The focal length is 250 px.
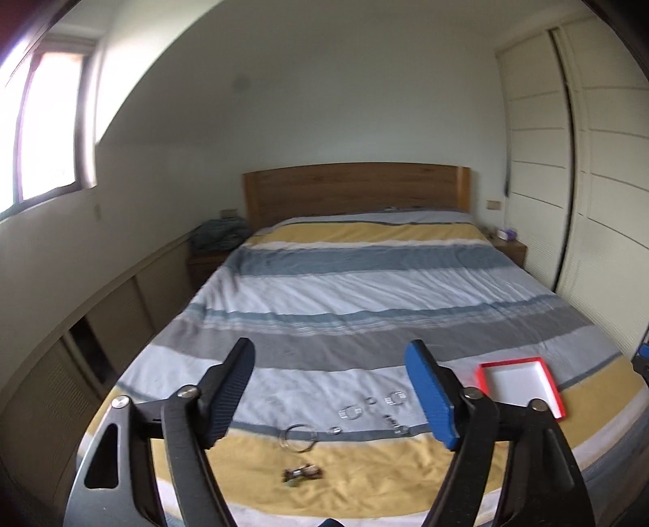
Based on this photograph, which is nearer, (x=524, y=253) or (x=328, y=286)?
(x=328, y=286)

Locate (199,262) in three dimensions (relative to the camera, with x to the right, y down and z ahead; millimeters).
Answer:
(-989, -106, 1712)

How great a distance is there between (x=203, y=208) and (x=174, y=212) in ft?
1.391

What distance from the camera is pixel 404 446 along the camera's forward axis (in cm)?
38.9

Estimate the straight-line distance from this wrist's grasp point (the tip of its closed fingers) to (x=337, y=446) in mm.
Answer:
406

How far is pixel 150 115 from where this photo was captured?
1049mm

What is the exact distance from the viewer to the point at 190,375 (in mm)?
553

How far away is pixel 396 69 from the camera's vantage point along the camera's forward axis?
145.4 centimetres

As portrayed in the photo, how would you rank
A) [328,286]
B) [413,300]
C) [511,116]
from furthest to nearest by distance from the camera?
[511,116] → [328,286] → [413,300]

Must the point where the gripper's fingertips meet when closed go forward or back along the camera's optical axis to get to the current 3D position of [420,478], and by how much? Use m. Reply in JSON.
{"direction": "forward", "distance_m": 0.185}

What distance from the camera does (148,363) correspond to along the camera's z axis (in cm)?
56.0

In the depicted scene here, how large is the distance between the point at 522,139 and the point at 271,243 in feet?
7.307

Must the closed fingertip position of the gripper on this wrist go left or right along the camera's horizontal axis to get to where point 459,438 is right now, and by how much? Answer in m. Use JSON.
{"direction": "right", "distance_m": 0.044}

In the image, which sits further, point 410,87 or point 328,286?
point 410,87

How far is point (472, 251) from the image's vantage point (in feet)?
4.237

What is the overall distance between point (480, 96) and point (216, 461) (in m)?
2.722

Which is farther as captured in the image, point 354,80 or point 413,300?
point 354,80

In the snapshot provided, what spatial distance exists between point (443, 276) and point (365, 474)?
89.2 centimetres

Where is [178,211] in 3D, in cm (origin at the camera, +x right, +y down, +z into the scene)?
(-113.9, -49.2, 158.5)

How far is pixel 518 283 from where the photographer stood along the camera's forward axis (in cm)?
92.2

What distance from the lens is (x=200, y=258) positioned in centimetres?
173.9

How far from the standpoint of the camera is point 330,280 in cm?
107.1

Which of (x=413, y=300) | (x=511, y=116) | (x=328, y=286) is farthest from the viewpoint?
(x=511, y=116)

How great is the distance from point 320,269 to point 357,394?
0.732 metres

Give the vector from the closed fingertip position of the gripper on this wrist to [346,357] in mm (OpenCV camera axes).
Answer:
(43, 181, 511)

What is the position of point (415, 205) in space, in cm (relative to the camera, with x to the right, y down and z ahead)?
(67.7, -56.1, 185.0)

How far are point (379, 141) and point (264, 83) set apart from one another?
3.492ft
